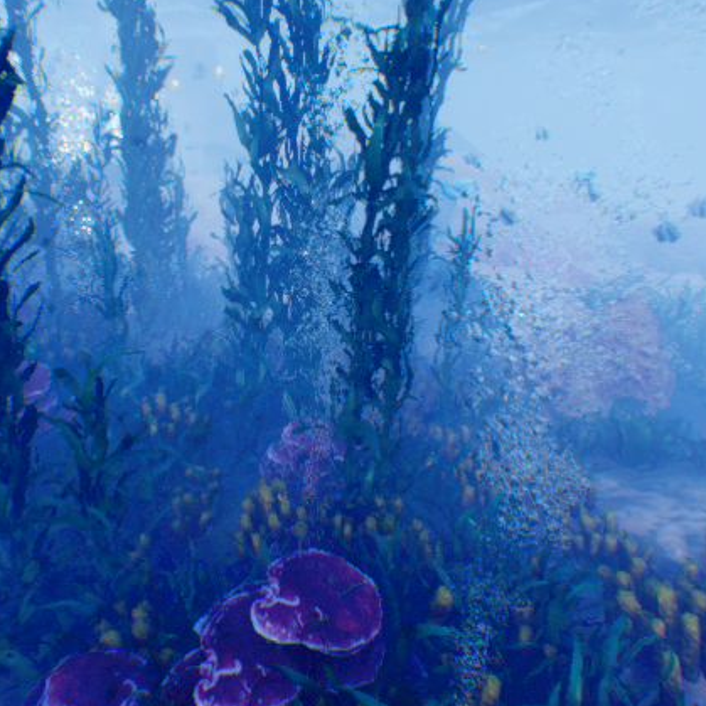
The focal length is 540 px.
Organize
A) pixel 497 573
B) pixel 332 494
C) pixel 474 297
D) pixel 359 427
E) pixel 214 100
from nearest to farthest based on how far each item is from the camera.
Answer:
pixel 497 573, pixel 359 427, pixel 332 494, pixel 474 297, pixel 214 100

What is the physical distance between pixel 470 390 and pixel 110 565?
27.4 feet

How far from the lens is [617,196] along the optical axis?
169ft

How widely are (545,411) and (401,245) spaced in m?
8.33

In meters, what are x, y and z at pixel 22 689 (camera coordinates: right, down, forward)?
(-3.28, 3.29, 5.43)

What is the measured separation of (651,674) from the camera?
19.2 feet

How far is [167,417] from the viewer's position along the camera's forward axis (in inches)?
345

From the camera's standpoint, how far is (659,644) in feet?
18.7

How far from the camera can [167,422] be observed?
869cm

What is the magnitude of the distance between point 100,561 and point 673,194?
208 feet

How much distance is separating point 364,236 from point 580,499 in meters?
5.57

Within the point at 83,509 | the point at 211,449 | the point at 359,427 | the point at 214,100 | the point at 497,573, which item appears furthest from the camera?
the point at 214,100

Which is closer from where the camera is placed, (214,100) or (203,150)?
(203,150)

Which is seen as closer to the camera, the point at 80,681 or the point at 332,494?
the point at 80,681

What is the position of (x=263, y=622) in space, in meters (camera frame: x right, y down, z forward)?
(-0.77, 2.20, 4.71)

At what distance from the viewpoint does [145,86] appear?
9321mm

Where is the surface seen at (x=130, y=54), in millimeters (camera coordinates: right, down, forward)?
(-4151, -5572, 9086)

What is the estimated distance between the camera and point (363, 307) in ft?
19.3

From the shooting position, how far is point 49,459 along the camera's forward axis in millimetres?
7652

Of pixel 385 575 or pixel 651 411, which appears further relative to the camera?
pixel 651 411

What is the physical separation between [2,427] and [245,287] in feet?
15.0

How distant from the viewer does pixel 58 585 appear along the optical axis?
6.11 m

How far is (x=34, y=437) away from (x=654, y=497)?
9.05 meters
